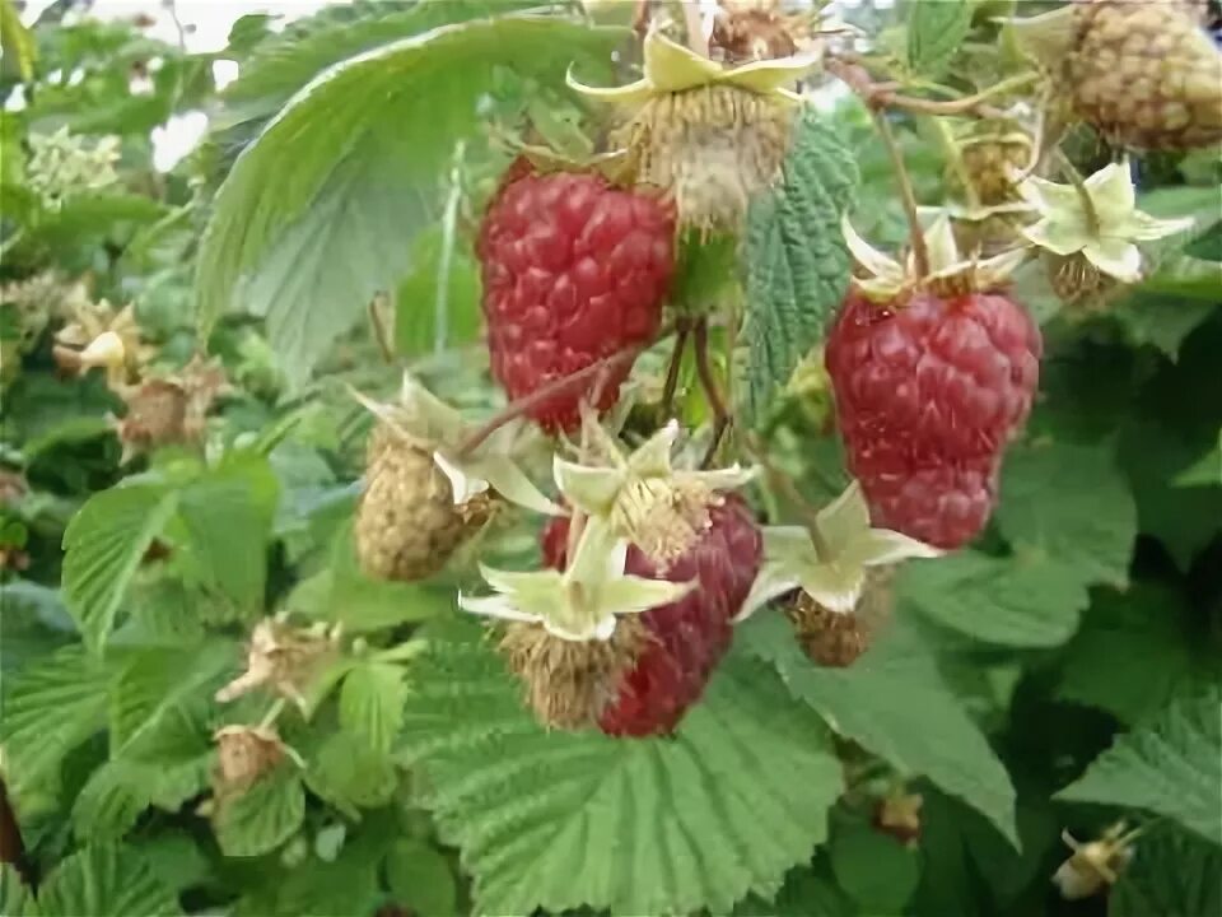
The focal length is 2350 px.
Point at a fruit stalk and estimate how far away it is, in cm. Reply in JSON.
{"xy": [554, 391], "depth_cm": 21.6}
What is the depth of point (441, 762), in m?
0.291
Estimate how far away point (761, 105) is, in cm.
20.2
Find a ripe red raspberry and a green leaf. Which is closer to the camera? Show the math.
Ripe red raspberry: pixel (570, 283), depth ≈ 21.5 cm
Green leaf: pixel (360, 177), depth ≈ 24.2 cm
Compare the depths: 21.5 < 24.2
Closer: ripe red raspberry
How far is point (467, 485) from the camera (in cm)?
22.7
